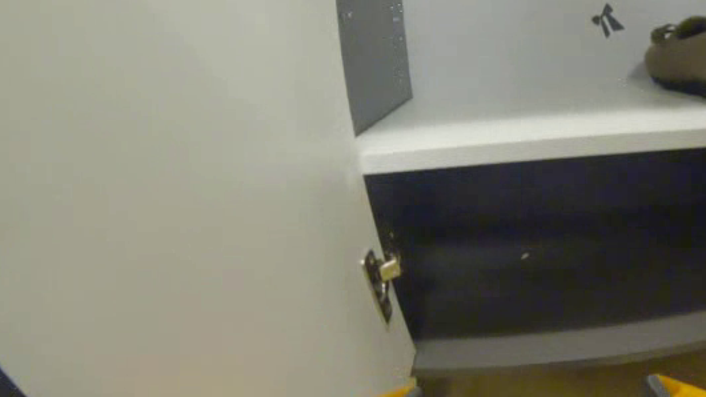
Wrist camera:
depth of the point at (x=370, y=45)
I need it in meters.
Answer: The camera is separated from the point at (x=370, y=45) by 0.348 m.
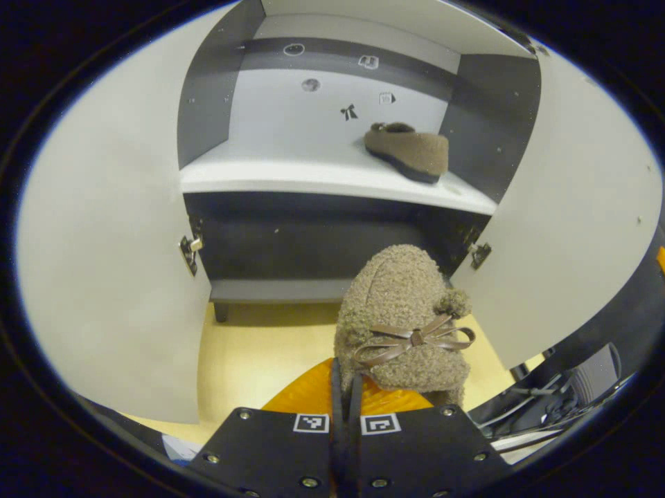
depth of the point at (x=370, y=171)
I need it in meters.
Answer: The camera is separated from the point at (x=370, y=171) by 0.301 m.
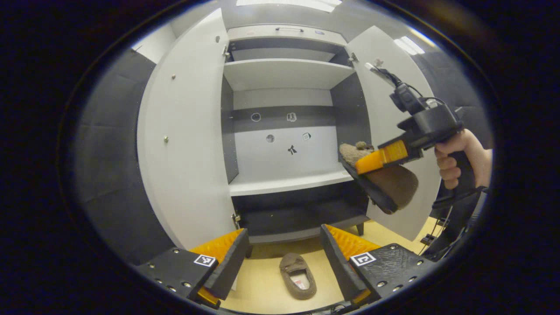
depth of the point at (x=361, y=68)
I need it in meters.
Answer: The camera is separated from the point at (x=361, y=68) by 0.338 m.
